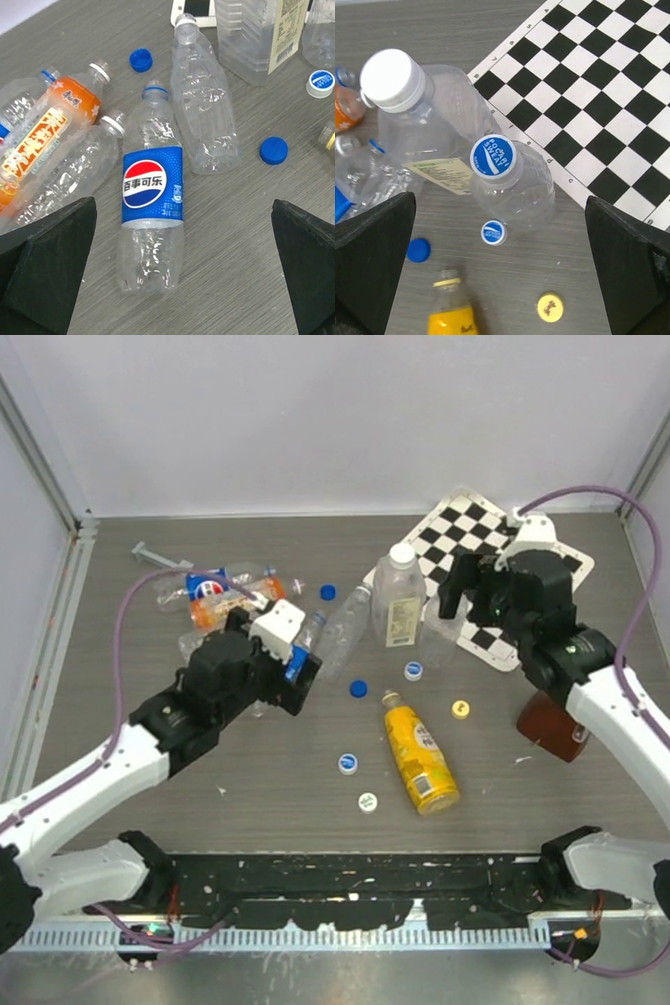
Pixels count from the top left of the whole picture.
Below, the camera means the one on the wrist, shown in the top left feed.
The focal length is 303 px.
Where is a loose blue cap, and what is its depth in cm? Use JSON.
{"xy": [274, 149], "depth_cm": 33.3}
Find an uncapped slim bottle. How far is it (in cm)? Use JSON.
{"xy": [203, 112], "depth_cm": 31.7}
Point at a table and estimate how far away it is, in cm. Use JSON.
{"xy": [228, 265], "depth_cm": 30.9}
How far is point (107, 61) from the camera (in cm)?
42.9
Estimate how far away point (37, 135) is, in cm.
33.0
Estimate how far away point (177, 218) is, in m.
0.288
